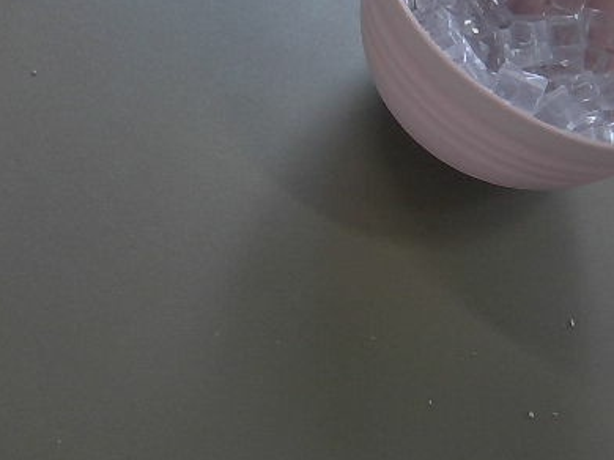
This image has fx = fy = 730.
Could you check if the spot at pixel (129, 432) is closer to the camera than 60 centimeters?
yes
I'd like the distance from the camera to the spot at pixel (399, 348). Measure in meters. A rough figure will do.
0.35 meters
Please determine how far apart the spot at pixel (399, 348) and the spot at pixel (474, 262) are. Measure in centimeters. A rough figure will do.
7 centimeters
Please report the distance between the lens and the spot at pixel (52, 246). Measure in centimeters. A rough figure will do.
32 centimeters
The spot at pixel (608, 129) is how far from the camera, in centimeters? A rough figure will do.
35 centimeters
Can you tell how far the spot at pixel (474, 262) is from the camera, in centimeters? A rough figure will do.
39 centimeters
